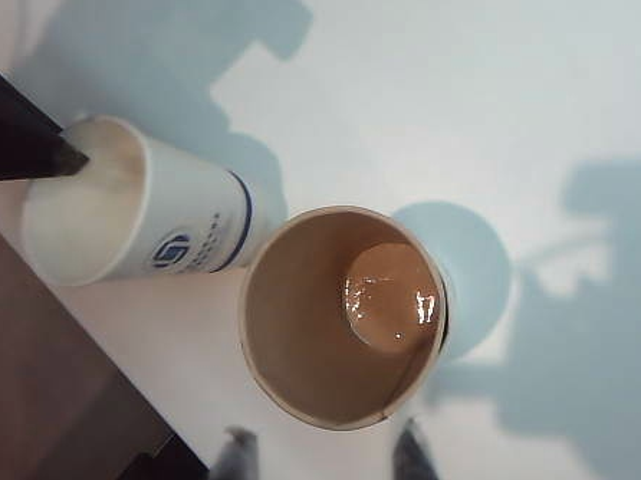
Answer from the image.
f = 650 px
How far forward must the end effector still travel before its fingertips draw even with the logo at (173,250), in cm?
about 15.8cm

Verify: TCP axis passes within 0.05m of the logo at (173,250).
no

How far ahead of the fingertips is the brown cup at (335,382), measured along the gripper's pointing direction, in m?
about 0.116m

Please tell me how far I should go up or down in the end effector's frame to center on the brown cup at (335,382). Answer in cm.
down: 12.2cm

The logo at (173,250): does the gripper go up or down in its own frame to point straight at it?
down

